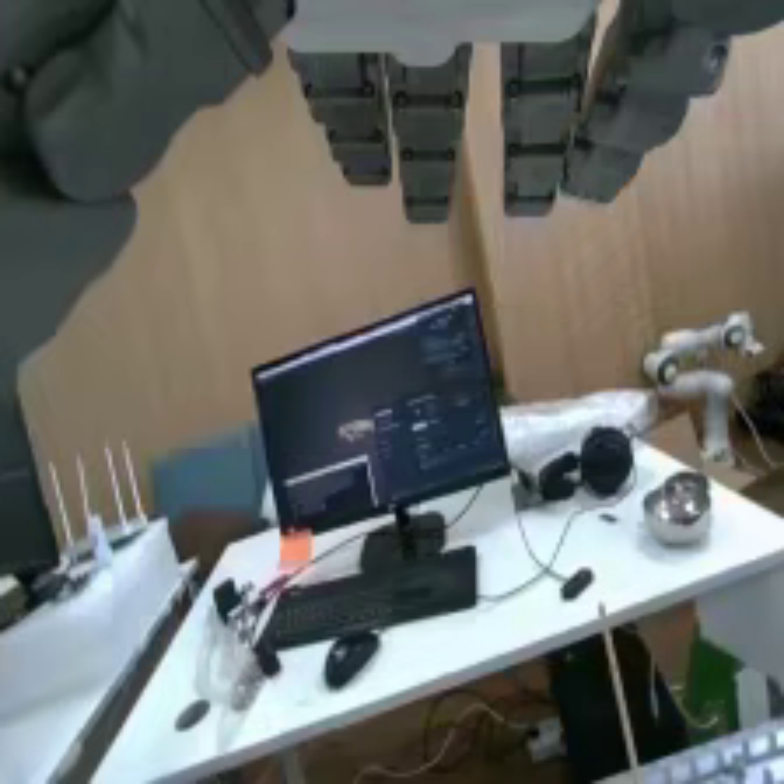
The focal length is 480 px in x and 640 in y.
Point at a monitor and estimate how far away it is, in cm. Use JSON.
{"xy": [400, 411], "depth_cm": 110.5}
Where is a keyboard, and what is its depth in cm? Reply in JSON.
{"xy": [442, 582], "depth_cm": 93.8}
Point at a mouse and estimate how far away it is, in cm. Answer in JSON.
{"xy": [348, 656], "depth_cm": 81.6}
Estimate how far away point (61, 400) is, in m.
2.85
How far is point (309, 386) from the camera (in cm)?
113.1
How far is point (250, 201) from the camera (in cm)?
273.8
